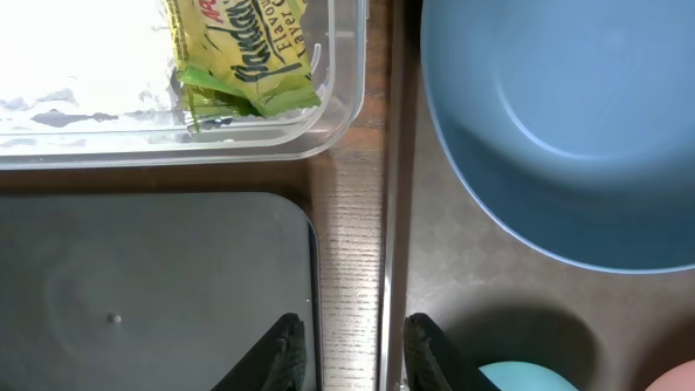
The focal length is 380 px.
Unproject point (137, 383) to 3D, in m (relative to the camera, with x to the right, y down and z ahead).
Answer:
(-0.138, 0.124, 0.248)

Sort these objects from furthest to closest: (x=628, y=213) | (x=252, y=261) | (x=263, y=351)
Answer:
1. (x=252, y=261)
2. (x=628, y=213)
3. (x=263, y=351)

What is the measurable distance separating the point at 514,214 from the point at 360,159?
8.2cm

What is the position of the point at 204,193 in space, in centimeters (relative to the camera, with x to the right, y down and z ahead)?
(-7.9, -0.1, 21.1)

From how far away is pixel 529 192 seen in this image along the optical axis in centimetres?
18.7

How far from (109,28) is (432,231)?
19.1 cm

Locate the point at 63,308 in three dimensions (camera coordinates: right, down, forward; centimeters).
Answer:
(-17.5, 7.0, 23.3)

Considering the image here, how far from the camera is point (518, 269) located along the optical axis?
22.1 centimetres

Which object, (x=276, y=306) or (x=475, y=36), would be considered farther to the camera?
(x=276, y=306)

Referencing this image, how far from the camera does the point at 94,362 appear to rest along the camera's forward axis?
0.244m

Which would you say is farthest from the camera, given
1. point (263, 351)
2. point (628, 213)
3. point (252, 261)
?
point (252, 261)

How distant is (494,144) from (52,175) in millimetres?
239

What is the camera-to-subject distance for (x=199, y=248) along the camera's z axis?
8.67 inches

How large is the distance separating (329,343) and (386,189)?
0.347ft

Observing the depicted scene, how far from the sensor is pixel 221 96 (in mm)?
123

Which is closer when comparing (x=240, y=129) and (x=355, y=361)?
(x=240, y=129)

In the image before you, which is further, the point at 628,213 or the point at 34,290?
the point at 34,290

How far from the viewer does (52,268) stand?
0.226 metres

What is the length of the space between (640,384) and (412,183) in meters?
0.204

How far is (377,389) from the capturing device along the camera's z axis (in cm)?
24.9

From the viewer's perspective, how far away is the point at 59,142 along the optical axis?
20.2 cm

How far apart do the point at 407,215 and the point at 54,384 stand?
25.7cm

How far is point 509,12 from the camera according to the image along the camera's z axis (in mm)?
183
